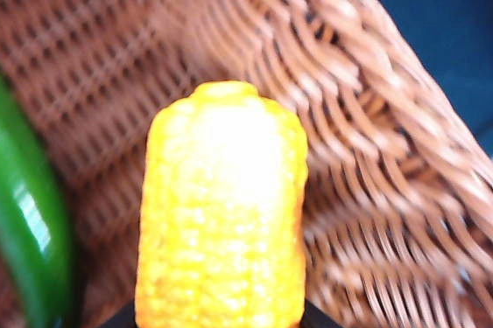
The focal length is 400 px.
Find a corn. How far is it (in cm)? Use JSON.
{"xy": [221, 254], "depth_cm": 8.3}
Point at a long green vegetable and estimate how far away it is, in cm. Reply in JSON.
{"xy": [11, 202], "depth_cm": 11.4}
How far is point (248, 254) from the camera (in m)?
0.084
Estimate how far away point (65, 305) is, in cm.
12.7
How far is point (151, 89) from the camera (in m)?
0.142
